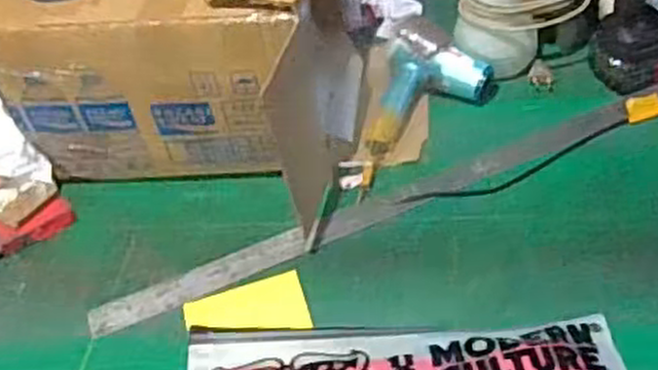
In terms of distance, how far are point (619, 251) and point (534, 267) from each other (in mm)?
89

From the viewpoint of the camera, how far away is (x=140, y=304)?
2.724ft

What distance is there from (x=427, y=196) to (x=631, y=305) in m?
0.252

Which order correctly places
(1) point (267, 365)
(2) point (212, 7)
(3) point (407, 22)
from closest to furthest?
(1) point (267, 365), (2) point (212, 7), (3) point (407, 22)

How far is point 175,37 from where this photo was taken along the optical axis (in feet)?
2.575

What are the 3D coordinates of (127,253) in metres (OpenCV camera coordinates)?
(-0.217, 0.072, 0.892)

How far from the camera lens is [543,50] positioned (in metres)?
1.028

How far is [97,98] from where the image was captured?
2.826ft

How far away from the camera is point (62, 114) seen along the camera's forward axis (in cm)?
88.2

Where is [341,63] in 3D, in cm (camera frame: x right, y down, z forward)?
(1.6, -15.4, 98.0)

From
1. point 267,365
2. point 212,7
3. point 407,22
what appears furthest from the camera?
point 407,22

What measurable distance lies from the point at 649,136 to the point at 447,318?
343mm

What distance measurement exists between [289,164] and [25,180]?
34.7 centimetres

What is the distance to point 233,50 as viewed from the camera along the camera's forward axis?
0.792 m

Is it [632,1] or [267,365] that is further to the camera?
[632,1]

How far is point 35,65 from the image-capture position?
84.3 centimetres

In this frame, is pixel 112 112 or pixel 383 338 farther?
pixel 112 112

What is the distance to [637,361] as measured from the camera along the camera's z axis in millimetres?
713

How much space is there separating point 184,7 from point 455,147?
353mm

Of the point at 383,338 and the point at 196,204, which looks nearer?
the point at 383,338

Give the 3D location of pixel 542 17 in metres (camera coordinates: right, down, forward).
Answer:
(0.278, -0.218, 0.977)

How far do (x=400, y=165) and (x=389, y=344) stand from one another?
46.0 cm

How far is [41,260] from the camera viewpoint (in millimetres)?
892
